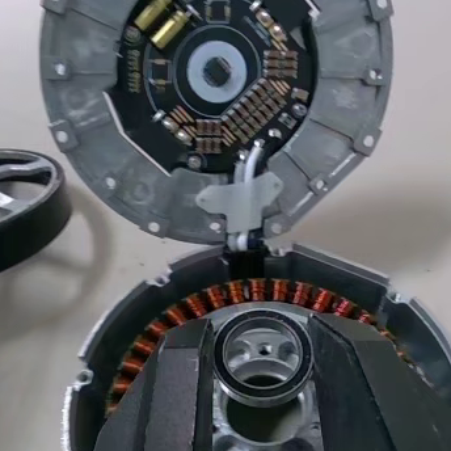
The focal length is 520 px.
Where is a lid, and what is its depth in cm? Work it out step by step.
Pixel: (216, 93)
Edges: (46, 103), (386, 103)
Span in pixels = 386 - 46 = 340 px
Actual span ≈ 9.1 cm
Distance from the camera = focal length · actual span / span in pixels = 520 · 9.1 / 340 = 13.9 cm
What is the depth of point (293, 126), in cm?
14.5
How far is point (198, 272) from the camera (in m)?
0.150
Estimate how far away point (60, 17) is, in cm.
13.0
